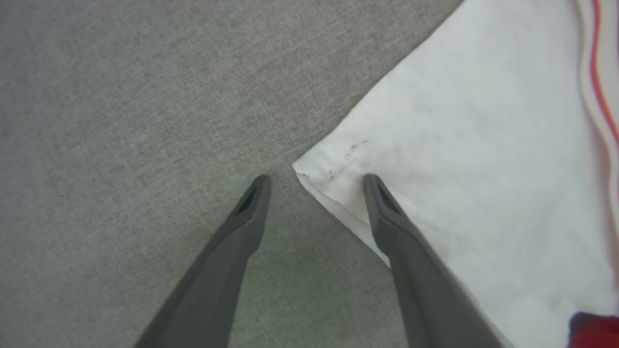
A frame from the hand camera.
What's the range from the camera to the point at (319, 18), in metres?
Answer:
0.096
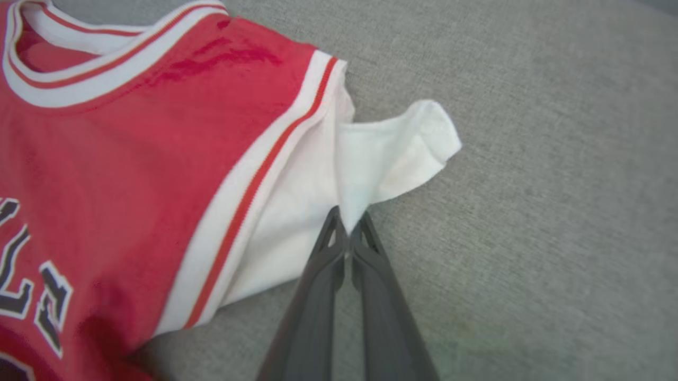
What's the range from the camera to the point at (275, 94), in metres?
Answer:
0.115
